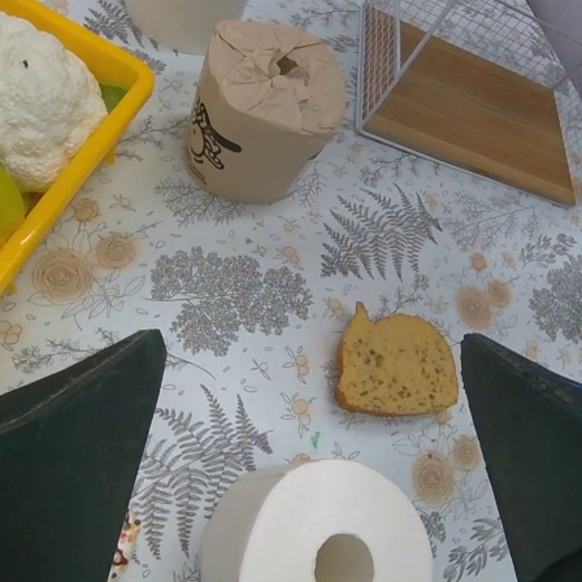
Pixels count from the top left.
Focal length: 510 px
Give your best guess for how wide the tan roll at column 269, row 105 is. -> 104 mm
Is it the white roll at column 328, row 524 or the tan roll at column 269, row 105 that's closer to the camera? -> the white roll
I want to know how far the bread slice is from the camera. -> 412 mm
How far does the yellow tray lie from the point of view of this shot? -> 376 mm
